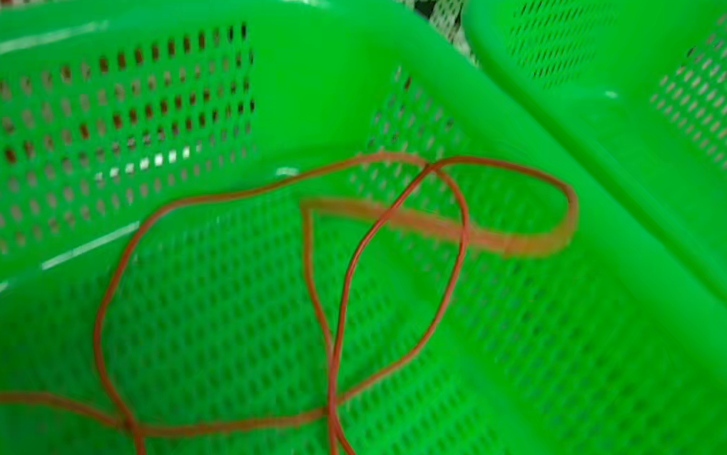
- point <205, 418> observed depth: 196 mm
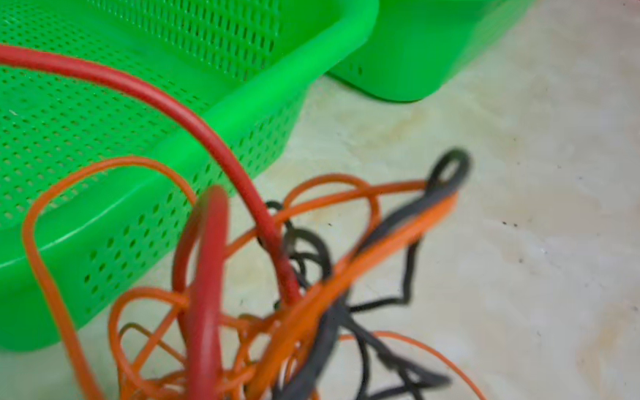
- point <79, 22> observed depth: 356 mm
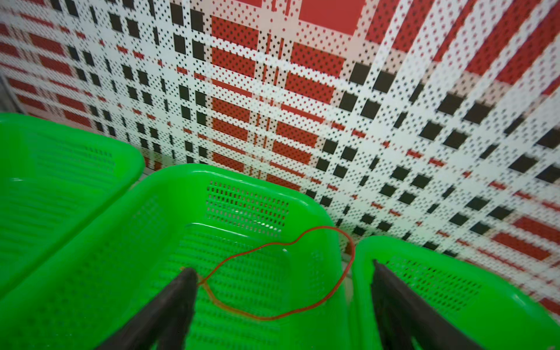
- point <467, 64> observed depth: 207 mm
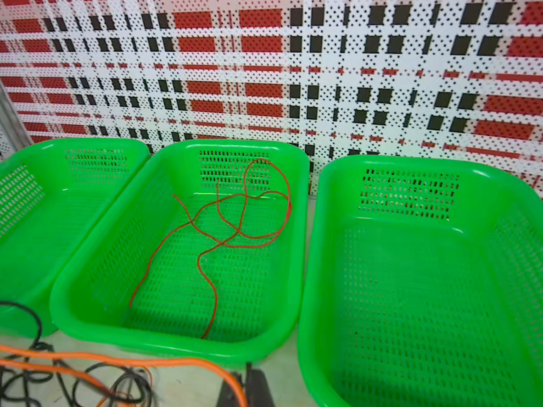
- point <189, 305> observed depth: 399 mm
